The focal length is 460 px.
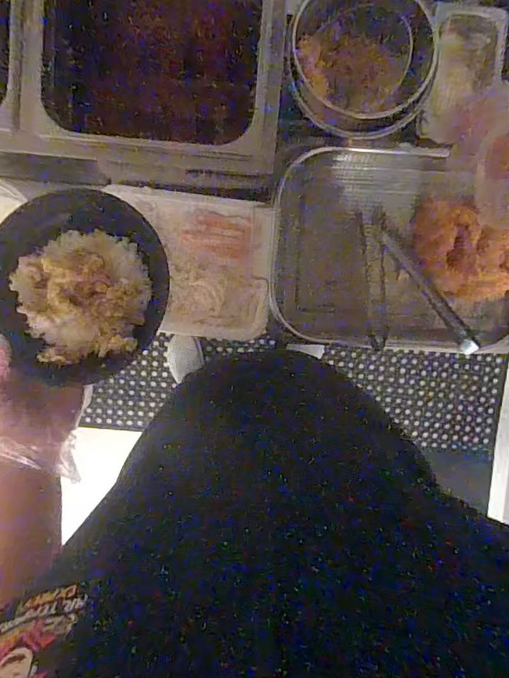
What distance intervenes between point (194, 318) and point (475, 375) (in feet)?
1.437

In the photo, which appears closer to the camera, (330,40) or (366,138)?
(330,40)

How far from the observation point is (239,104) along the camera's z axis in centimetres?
66.2

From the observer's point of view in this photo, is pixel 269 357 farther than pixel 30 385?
Yes

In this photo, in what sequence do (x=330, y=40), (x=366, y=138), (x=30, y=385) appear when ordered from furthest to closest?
(x=366, y=138), (x=330, y=40), (x=30, y=385)

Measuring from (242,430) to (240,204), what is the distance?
335 millimetres

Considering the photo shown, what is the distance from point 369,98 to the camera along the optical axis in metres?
0.623

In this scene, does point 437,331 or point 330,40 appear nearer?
point 330,40

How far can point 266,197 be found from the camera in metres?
0.682

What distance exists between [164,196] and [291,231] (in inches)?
7.77

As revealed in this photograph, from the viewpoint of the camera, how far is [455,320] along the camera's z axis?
66.6 centimetres

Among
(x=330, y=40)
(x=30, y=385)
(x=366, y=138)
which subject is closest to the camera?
(x=30, y=385)

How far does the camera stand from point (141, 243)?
0.464 metres

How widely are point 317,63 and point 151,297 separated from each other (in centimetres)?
40.1

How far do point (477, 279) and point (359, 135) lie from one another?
269mm

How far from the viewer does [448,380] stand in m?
0.711

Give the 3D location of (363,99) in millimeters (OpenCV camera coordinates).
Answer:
(148, -325, 626)

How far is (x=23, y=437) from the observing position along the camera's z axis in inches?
17.73

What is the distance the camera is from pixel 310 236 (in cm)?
71.1

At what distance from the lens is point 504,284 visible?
2.202 feet

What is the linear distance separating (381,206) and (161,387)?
0.421m

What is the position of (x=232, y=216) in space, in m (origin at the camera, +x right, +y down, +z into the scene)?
(-0.033, -0.183, 0.693)

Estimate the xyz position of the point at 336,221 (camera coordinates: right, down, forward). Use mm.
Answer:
(126, -181, 711)
